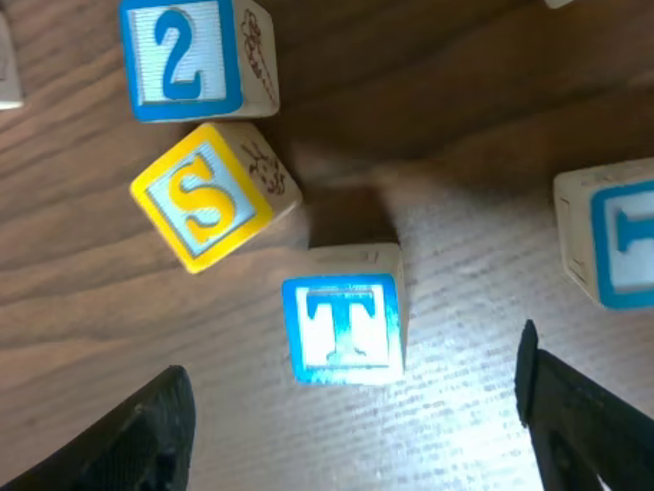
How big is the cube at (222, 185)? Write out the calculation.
Real size: about 4.0 cm
Edges: (160, 231), (271, 149)
Apparent size = sqrt((271 - 160)^2 + (231 - 149)^2) = 138 px
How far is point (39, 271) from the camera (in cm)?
16.9
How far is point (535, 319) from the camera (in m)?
0.145
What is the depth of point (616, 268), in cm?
10.8
